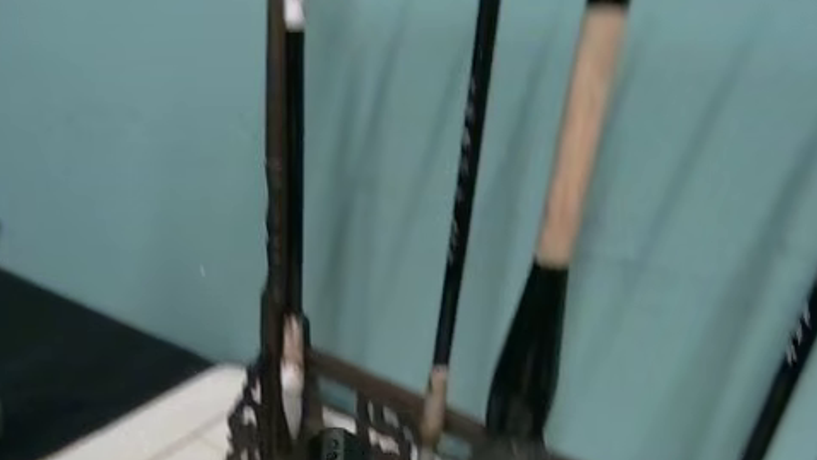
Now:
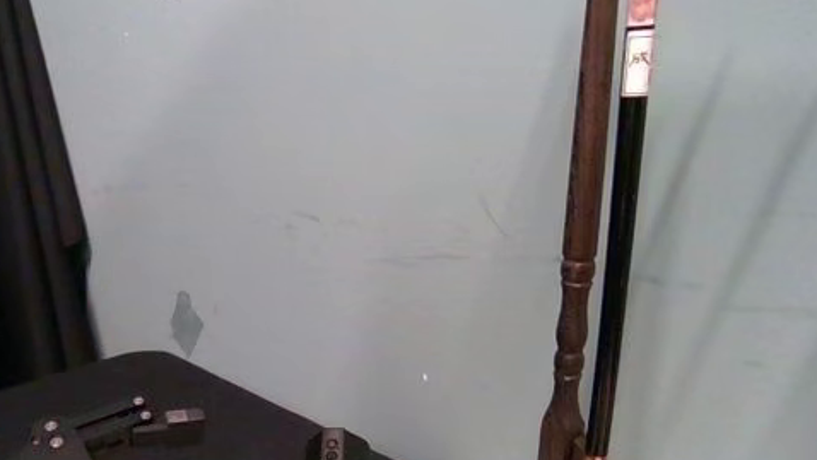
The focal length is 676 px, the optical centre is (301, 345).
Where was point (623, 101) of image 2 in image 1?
[287, 34]
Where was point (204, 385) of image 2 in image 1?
[5, 285]
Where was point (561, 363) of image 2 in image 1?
[271, 247]
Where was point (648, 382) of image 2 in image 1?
[367, 267]
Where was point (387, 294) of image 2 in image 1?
[166, 195]
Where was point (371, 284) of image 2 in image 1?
[152, 185]
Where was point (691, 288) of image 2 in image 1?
[392, 188]
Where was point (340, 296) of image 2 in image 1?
[127, 197]
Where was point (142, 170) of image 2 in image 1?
out of view
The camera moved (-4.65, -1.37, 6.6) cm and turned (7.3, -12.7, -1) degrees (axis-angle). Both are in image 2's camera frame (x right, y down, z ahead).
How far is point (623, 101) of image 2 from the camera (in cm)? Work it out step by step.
Match in image 1: (287, 34)
Lens distortion: small
With the camera's turn undone = (287, 34) rotated by (-7.3, 12.7, 1) degrees = (440, 129)
Shift in x = 440 - 623 = -183 px
Pixels from centre = 440 - 301 = 139 px
Depth = (focal length × move right - pixels from centre × move ahead) / shift = (676 × (-4.65) - 139 × 6.6) / (-183) = (-3143.4 - 917.4) / (-183) = -4060.8 / (-183) = 22.2 cm
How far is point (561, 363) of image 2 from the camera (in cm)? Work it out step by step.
Match in image 1: (271, 247)
Lens distortion: small
With the camera's turn undone = (271, 247) rotated by (-7.3, 12.7, 1) degrees = (423, 334)
Shift in x = 423 - 561 = -138 px
Pixels from centre = 423 - 301 = 122 px
Depth = (focal length × move right - pixels from centre × move ahead) / shift = (676 × (-4.65) - 122 × 6.6) / (-138) = (-3143.4 - 805.2) / (-138) = -3948.6 / (-138) = 28.6 cm
